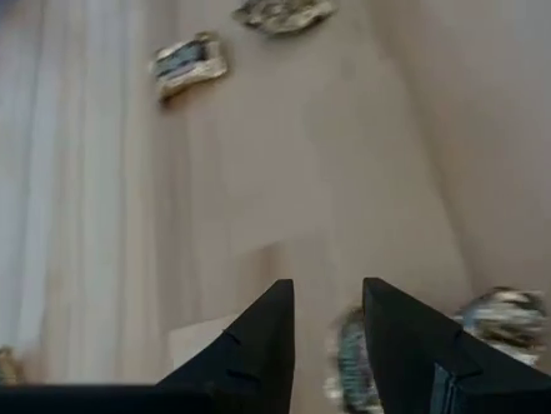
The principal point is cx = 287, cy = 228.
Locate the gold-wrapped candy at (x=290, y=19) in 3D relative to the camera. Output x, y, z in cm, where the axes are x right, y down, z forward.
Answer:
(0.2, -10.2, 19.8)
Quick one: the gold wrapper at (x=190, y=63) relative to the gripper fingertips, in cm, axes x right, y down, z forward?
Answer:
(-6.3, -10.9, 11.2)
